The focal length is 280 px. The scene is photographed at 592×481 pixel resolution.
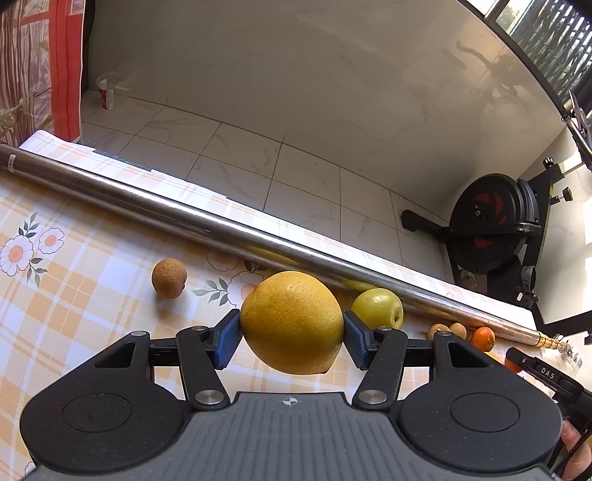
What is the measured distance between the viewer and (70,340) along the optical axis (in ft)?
0.456

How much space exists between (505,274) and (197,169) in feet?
4.127

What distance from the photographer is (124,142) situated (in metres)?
0.882

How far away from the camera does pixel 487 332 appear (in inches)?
10.50

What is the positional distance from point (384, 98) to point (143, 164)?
0.978 metres

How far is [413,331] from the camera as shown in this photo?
260mm

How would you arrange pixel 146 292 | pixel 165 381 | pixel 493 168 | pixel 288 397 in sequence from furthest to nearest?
pixel 493 168 > pixel 146 292 > pixel 165 381 > pixel 288 397

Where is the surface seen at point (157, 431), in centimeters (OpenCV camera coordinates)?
(-2.9, 3.9, 4.4)

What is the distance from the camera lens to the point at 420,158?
3.821ft

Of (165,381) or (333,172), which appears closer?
(165,381)

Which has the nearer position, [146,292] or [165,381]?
[165,381]

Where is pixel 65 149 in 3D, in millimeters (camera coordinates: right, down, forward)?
(-262, -117, 224)

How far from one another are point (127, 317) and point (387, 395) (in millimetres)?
178

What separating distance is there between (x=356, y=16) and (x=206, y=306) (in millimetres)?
1074

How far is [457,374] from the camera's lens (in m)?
0.062

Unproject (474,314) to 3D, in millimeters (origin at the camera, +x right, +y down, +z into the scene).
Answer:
(226, 79, 280)

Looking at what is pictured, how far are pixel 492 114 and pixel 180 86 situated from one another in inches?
55.45

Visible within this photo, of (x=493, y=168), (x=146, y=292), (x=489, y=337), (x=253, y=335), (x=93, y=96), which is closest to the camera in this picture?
(x=253, y=335)

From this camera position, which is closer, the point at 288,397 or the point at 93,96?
the point at 288,397

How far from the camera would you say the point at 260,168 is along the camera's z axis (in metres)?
1.066

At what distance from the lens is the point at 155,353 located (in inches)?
3.42

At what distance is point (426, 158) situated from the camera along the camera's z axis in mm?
1157

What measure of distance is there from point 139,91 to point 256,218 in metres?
1.222
